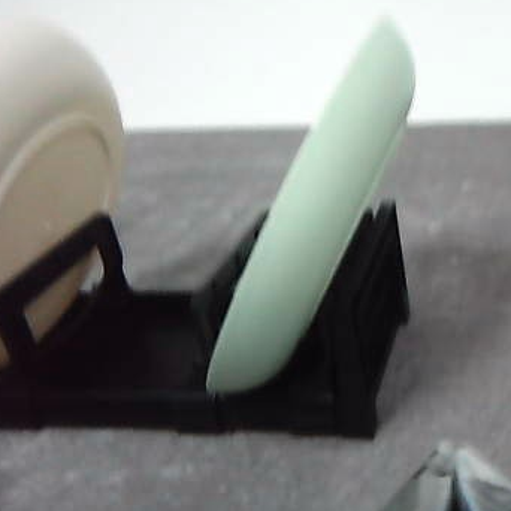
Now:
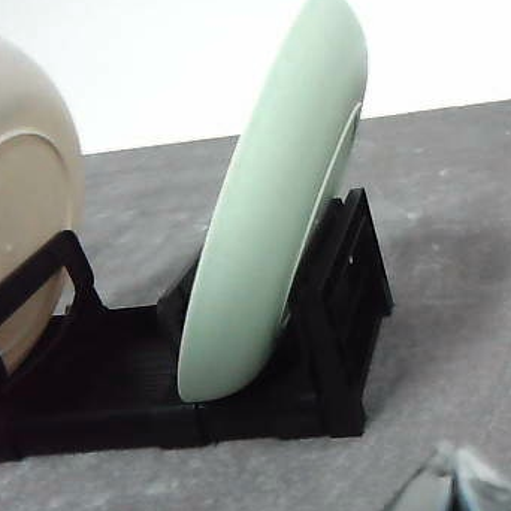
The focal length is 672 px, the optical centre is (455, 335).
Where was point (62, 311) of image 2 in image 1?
[88, 287]
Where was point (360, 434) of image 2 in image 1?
[372, 437]
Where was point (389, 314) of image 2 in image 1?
[405, 323]
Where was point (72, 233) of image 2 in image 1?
[107, 216]
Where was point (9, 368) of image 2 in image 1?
[37, 341]
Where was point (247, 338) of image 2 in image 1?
[279, 338]
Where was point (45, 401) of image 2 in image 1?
[67, 375]
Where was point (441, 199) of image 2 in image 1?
[463, 213]
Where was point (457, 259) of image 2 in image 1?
[475, 274]
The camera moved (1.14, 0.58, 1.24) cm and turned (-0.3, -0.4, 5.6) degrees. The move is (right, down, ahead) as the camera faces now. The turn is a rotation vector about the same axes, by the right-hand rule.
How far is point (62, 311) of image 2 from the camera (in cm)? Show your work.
Match in image 1: (88, 287)
Lens distortion: small
Corrected for the turn = (88, 287) rotated by (0.3, 0.4, -5.6) degrees = (91, 319)
Disparity in x = 91 − 62 = 29 px
Pixels from centre = 91 − 455 = -364 px
Depth = (focal length × move right − pixels from centre × move ahead) / disparity = (672 × 1.14 − (-364) × 1.24) / 29 = (766.08 − (-451.36)) / 29 = 1217.44 / 29 = 42.0 cm
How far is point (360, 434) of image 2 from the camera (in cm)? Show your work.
Match in image 1: (372, 437)
Lens distortion: small
Corrected for the turn = (372, 437) rotated by (0.3, 0.4, -5.6) degrees = (387, 441)
Disparity in x = 387 − 360 = 27 px
Pixels from centre = 387 − 455 = -68 px
Depth = (focal length × move right − pixels from centre × move ahead) / disparity = (672 × 1.14 − (-68) × 1.24) / 27 = (766.08 − (-84.32)) / 27 = 850.4 / 27 = 31.5 cm
